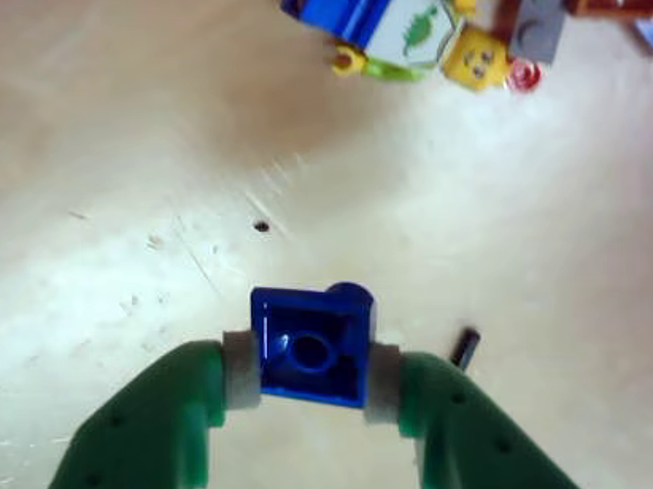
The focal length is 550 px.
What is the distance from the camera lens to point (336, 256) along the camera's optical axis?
0.624 ft

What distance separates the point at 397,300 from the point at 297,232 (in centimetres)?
4.4

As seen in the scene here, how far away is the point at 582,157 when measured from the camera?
18.8cm

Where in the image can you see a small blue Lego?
(312, 346)

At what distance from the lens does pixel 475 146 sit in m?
0.18

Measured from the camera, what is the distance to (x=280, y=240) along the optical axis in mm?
186

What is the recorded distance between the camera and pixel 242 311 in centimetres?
19.2

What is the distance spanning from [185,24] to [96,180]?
0.06 metres

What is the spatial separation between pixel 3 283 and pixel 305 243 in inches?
4.10

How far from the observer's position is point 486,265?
0.651ft

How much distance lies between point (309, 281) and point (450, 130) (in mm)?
68

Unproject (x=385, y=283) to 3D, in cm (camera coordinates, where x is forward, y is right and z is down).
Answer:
(19.6, 2.0, 1.4)

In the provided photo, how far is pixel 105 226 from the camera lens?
176mm

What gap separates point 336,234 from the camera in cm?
18.7

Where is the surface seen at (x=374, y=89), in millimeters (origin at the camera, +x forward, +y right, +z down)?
(172, 15, -48)
